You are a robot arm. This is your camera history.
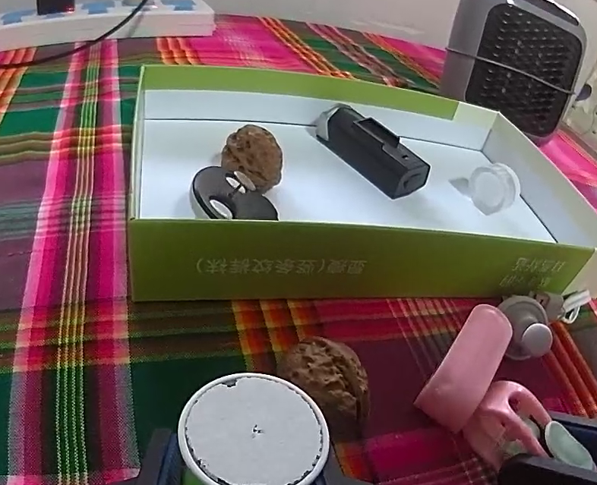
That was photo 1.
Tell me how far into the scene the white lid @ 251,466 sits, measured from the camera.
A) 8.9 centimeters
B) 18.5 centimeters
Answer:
A
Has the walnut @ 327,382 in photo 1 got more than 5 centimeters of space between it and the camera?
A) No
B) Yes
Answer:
B
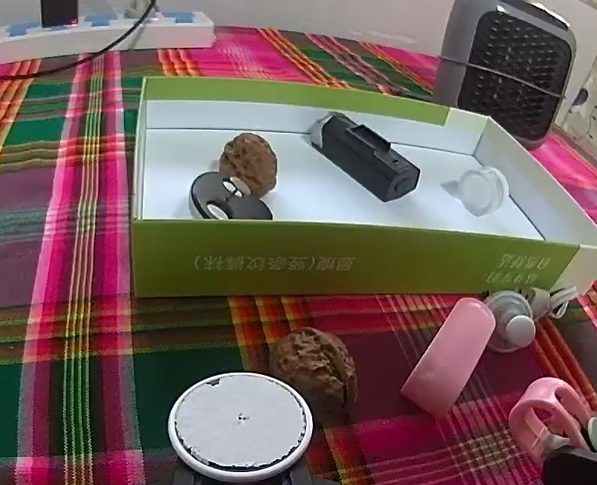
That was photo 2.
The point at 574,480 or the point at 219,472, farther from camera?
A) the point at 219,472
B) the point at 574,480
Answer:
B
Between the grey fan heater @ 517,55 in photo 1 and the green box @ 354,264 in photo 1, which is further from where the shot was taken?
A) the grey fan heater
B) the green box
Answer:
A
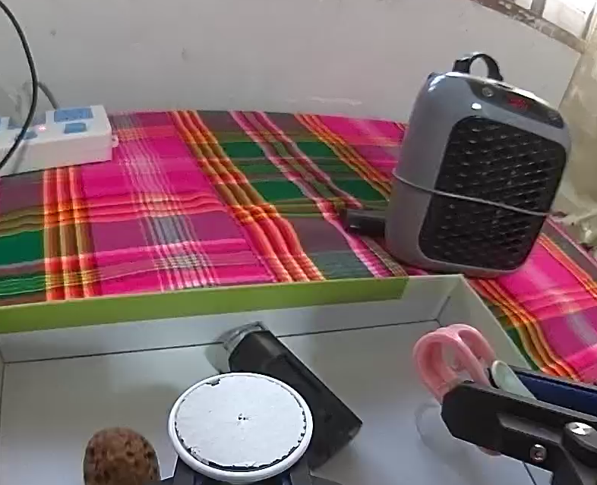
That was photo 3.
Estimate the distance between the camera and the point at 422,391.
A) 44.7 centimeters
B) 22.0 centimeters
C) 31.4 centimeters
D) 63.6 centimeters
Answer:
B
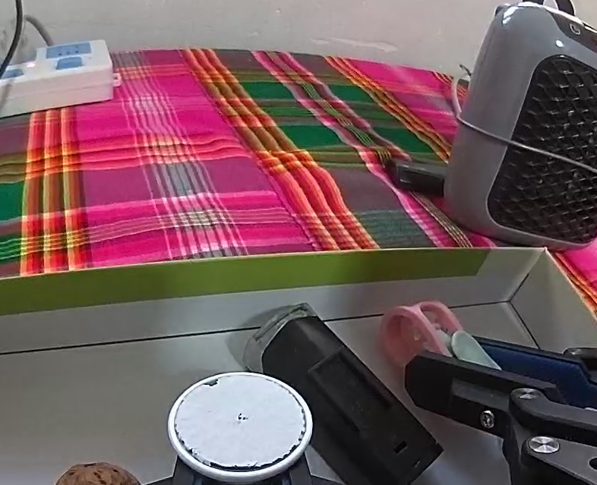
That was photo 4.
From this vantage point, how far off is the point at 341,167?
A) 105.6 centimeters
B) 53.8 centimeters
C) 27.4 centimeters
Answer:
C
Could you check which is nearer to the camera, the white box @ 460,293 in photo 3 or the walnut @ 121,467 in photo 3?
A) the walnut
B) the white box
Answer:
A
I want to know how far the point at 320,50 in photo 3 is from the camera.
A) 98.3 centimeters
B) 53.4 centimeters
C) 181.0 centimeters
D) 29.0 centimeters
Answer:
B
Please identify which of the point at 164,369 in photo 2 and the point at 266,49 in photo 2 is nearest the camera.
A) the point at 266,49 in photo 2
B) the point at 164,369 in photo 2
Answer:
B
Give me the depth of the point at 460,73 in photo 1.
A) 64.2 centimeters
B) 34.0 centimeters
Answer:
B
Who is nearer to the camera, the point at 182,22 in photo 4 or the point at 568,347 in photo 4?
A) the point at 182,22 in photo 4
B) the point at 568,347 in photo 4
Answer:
B
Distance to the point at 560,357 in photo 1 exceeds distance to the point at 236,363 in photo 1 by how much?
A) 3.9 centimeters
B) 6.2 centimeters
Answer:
A
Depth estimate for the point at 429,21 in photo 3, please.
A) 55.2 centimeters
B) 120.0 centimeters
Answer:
A
